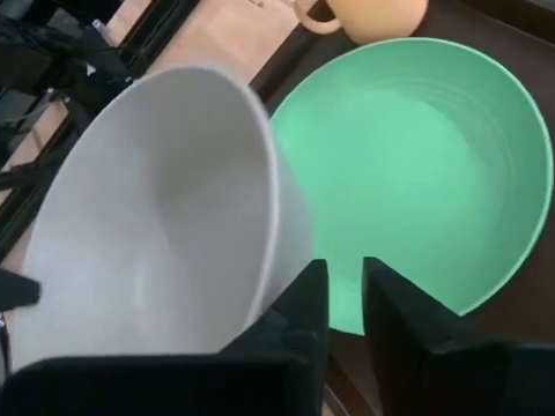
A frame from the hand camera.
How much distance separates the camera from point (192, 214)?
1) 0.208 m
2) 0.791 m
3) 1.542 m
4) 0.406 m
1) 0.208 m
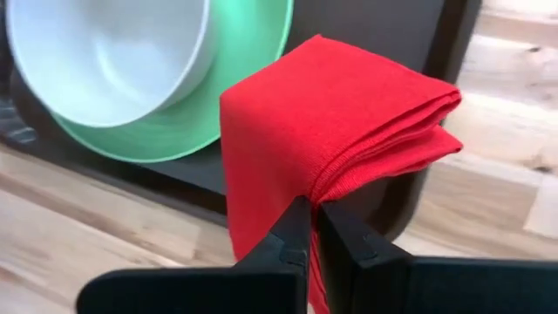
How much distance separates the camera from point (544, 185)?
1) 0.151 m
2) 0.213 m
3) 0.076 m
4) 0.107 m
2) 0.213 m
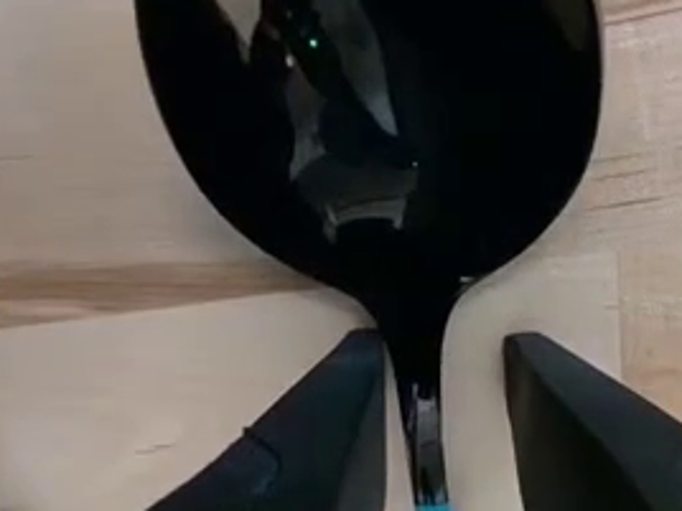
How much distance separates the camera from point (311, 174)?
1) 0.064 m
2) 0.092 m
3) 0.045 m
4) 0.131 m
2) 0.092 m
